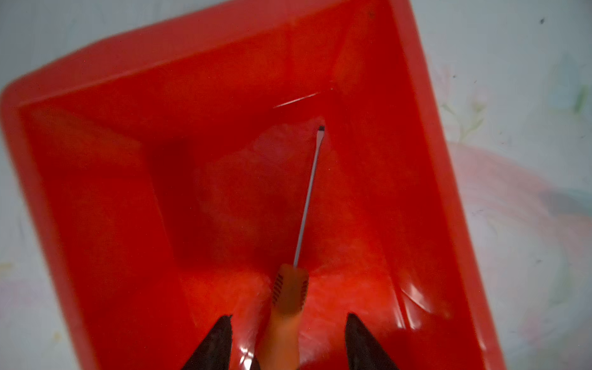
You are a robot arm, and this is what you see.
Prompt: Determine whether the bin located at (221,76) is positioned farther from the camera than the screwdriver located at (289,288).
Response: no

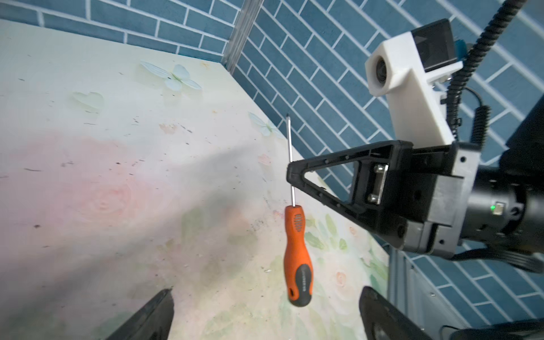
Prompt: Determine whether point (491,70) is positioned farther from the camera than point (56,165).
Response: yes

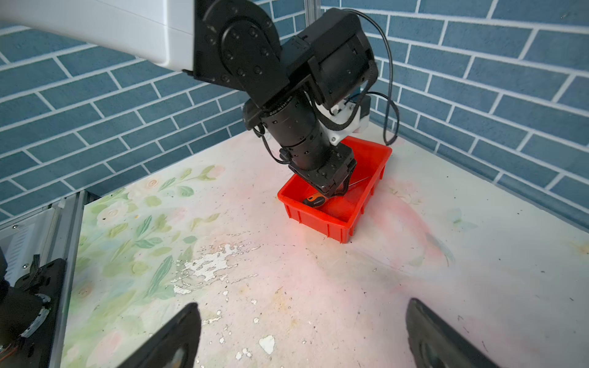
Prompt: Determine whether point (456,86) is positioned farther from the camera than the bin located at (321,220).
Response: yes

